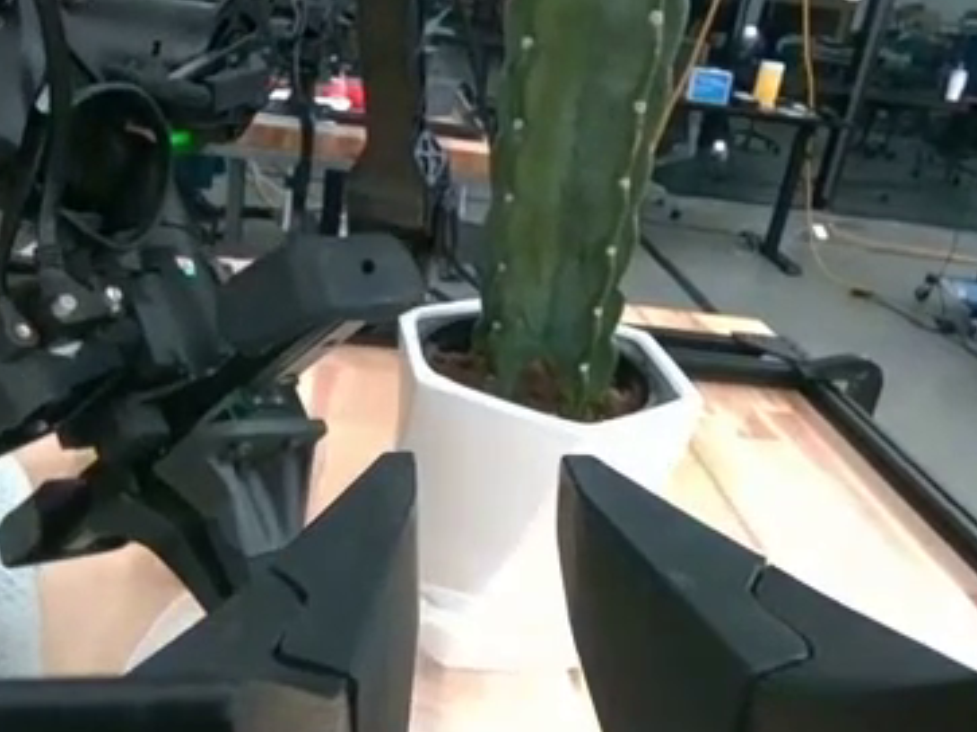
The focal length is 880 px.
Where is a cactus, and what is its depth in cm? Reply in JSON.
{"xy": [596, 20], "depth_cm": 32.7}
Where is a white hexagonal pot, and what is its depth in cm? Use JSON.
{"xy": [488, 448], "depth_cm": 36.2}
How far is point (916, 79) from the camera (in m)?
4.639
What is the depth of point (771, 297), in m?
4.015
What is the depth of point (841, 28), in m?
4.629
